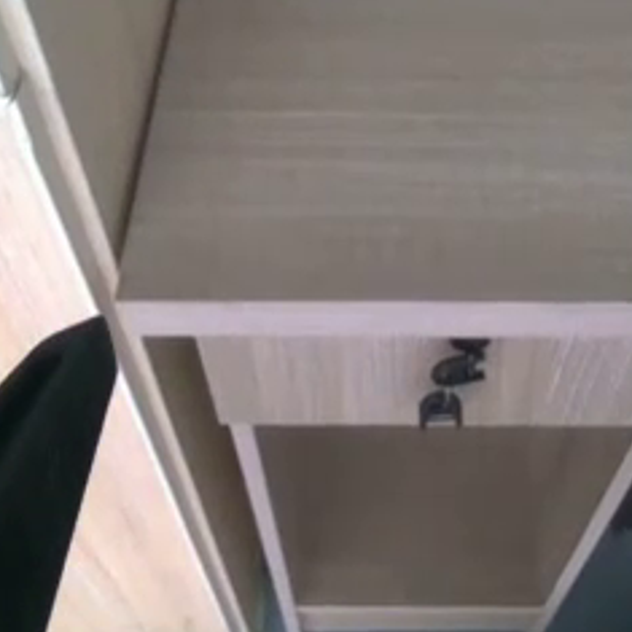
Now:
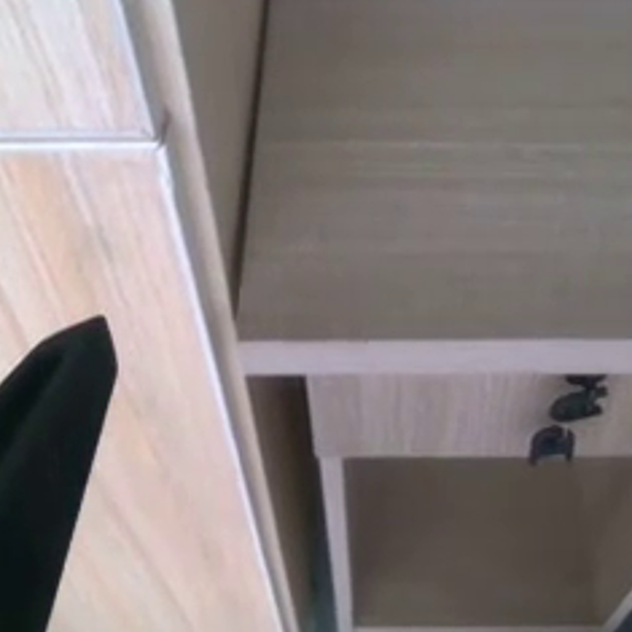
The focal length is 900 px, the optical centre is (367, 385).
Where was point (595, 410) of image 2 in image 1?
[477, 374]
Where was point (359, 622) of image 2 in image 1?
[301, 601]
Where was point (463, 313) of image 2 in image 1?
[339, 275]
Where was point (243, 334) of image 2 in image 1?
[126, 294]
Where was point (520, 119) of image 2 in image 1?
[415, 91]
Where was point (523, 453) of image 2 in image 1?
[413, 419]
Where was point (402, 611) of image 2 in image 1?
[345, 591]
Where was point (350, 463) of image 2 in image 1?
[261, 431]
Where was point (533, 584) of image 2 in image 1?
[476, 565]
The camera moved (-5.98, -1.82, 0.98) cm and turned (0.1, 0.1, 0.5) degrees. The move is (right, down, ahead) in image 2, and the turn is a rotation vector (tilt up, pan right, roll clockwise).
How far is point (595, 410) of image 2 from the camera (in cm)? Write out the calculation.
Same point in image 1: (477, 374)
Lens distortion: small
Without the rotation = (477, 374) rotated by (-0.1, -0.1, -0.5) degrees = (475, 375)
Shift in x = 475 - 595 = -120 px
Pixels from centre = 475 - 367 = 108 px
Depth = (focal length * move right - pixels from centre * move ahead) / shift = (900 * (-5.98) - 108 * 0.98) / (-120) = (-5382 - 105.84) / (-120) = -5487.84 / (-120) = 45.7 cm
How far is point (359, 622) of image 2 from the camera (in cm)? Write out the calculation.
Same point in image 1: (301, 601)
Lens distortion: small
Without the rotation = (301, 601) rotated by (-0.1, -0.1, -0.5) degrees = (301, 603)
Shift in x = 301 - 359 = -58 px
Pixels from centre = 301 - 367 = -66 px
Depth = (focal length * move right - pixels from centre * move ahead) / shift = (900 * (-5.98) - (-66) * 0.98) / (-58) = (-5382 - (-64.68)) / (-58) = -5317.32 / (-58) = 91.7 cm
